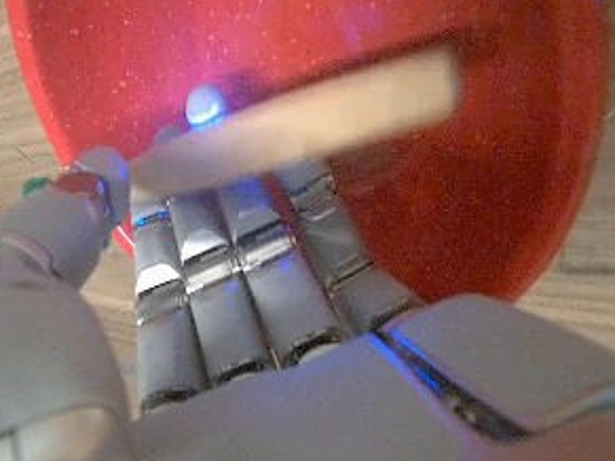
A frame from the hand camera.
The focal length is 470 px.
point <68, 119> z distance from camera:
0.165 m
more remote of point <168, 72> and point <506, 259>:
point <168, 72>
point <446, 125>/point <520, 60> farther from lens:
point <446, 125>
